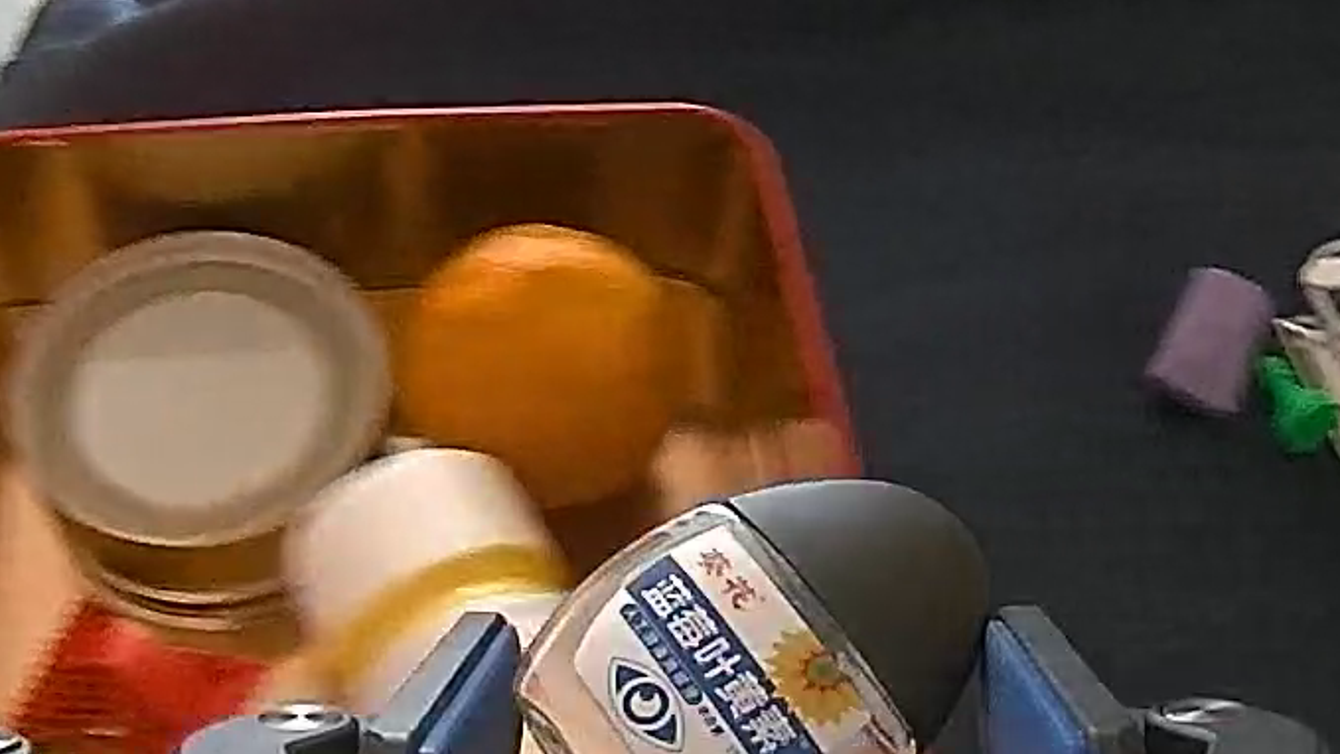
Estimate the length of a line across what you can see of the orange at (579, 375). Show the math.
True size: about 5.2 cm
Edges: (422, 286), (669, 426)
Size in pixels = sqrt((669 - 422)^2 + (426 - 286)^2) = 284 px
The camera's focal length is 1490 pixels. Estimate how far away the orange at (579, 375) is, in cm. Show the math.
Depth = focal length * true size / size in pixels = 1490 * 5.2 / 284 = 27.3 cm
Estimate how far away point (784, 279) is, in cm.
27.1
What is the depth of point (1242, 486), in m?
0.33
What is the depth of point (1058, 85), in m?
0.40
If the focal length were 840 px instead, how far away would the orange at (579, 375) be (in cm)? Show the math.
Depth = focal length * true size / size in pixels = 840 * 5.2 / 284 = 15.4 cm
